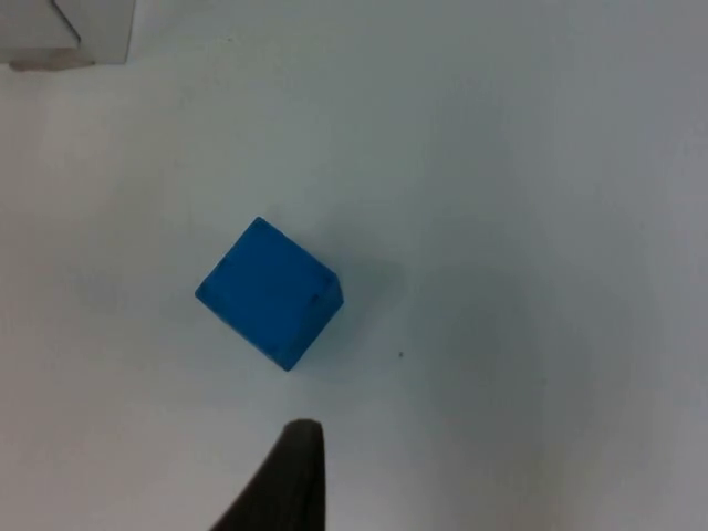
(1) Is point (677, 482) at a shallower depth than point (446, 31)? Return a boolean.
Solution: True
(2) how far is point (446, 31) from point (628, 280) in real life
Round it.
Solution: approx 0.19 m
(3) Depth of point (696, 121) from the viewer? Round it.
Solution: Approximately 0.39 m.
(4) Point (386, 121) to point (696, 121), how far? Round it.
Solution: I get 0.18 m.
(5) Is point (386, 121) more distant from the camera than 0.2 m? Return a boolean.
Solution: True
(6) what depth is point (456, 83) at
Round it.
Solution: Somewhere near 0.41 m.
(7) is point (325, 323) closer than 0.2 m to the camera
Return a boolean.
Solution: False
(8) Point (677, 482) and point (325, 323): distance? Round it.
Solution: They're about 0.19 m apart.
